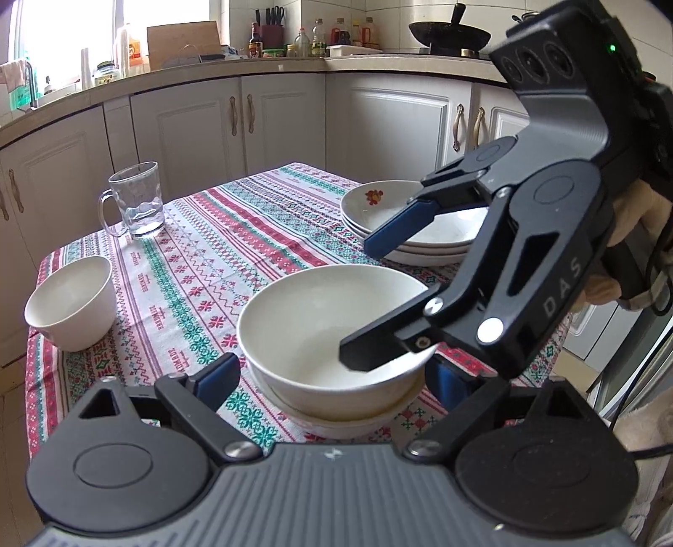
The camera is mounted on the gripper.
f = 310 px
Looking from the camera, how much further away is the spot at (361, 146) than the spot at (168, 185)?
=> 20.5cm
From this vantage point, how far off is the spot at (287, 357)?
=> 18.2cm
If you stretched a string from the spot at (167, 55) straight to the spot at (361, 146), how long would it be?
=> 95.7cm
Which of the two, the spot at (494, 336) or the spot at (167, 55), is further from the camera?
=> the spot at (167, 55)
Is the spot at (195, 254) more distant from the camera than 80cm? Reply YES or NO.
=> NO
